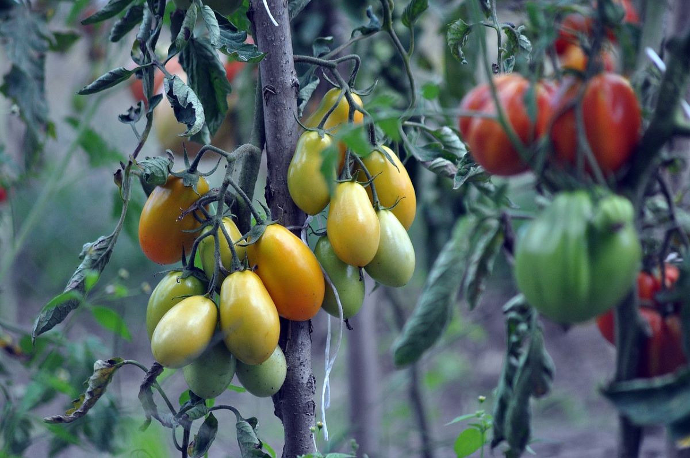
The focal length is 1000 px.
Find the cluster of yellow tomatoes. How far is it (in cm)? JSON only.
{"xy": [354, 208], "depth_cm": 71.0}
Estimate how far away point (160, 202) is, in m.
0.737
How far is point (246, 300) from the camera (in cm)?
68.4
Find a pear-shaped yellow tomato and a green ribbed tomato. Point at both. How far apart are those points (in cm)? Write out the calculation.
Pear-shaped yellow tomato: at (288, 273), depth ~ 70.9 cm
Green ribbed tomato: at (578, 257), depth ~ 54.1 cm
Difference in the image plane ~ 16.7 cm
Depth difference = 70.9 - 54.1 = 16.8 cm
Total distance = sqrt(difference in the image plane**2 + depth difference**2) = sqrt(16.7**2 + 16.8**2) = 23.7 cm
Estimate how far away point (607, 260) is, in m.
0.537
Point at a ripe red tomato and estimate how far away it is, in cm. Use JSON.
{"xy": [599, 120], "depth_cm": 55.0}
